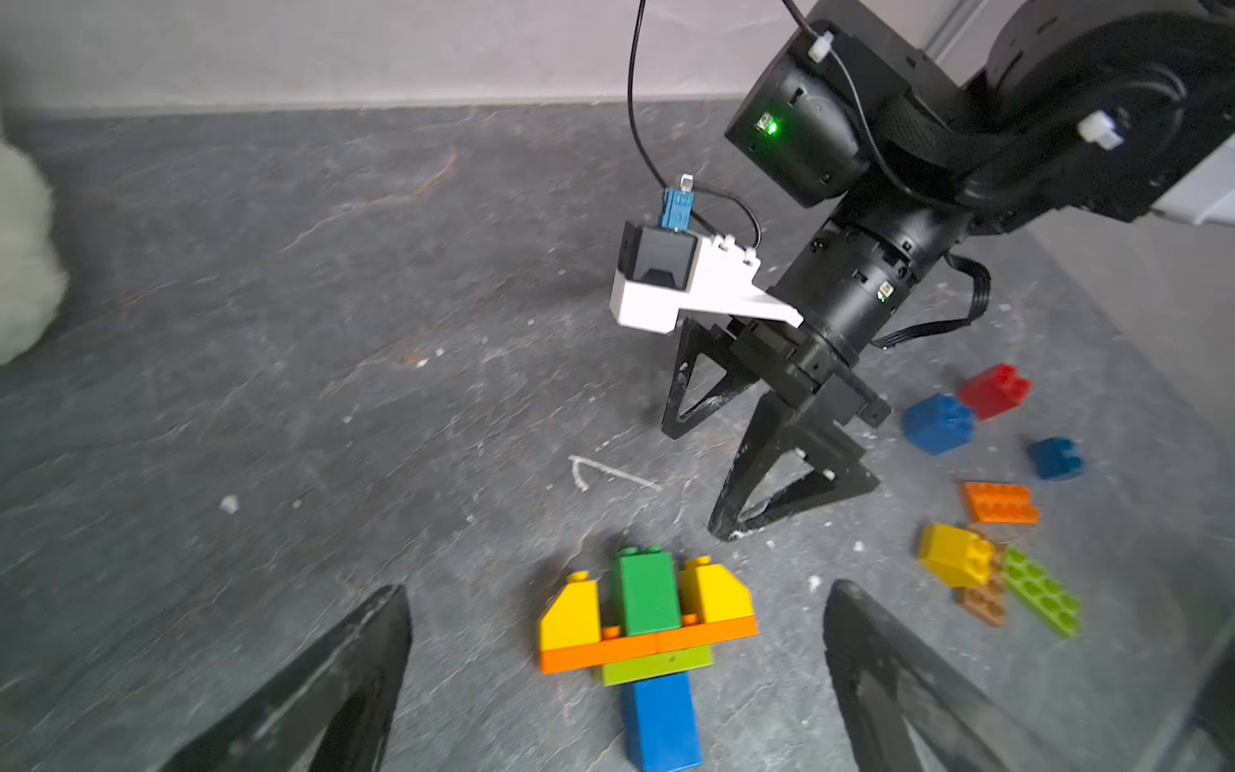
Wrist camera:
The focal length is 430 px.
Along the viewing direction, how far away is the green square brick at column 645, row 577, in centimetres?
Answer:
That's 25.4 cm.
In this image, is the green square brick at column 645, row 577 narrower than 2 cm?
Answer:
nope
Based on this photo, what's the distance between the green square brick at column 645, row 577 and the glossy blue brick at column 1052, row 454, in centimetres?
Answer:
roughly 42.0 cm
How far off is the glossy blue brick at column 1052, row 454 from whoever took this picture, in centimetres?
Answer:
Estimated at 40.2 cm.
